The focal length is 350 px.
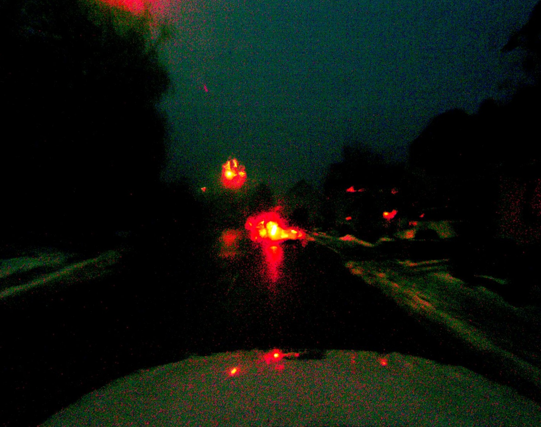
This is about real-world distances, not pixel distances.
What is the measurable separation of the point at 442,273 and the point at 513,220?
465 cm

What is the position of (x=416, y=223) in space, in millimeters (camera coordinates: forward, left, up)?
(12489, -5468, -342)

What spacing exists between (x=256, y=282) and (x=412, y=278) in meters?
3.69

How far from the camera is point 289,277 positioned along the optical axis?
911cm

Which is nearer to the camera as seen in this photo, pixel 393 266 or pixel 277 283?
pixel 277 283

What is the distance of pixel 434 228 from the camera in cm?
1227

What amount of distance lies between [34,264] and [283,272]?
710cm

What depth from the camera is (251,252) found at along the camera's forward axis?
15.3 meters

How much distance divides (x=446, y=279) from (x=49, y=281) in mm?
8982

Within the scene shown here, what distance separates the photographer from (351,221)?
4126 centimetres

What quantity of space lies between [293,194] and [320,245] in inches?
2175

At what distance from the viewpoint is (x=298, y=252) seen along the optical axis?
1522 cm

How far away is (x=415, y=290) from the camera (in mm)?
6578

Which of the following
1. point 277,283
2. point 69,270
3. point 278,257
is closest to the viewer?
point 277,283

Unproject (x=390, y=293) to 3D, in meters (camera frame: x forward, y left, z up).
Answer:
(6.59, -2.37, -1.52)

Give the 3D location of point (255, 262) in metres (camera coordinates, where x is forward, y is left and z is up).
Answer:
(12.45, 0.42, -1.71)

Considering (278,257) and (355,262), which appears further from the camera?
(278,257)

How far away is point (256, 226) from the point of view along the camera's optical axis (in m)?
35.4

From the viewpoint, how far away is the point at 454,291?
655cm

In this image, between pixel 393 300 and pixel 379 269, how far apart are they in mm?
3691

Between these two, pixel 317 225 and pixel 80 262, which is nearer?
pixel 80 262

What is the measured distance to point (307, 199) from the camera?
241 ft

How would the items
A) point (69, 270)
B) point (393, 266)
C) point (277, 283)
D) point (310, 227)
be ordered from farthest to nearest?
point (310, 227), point (393, 266), point (69, 270), point (277, 283)
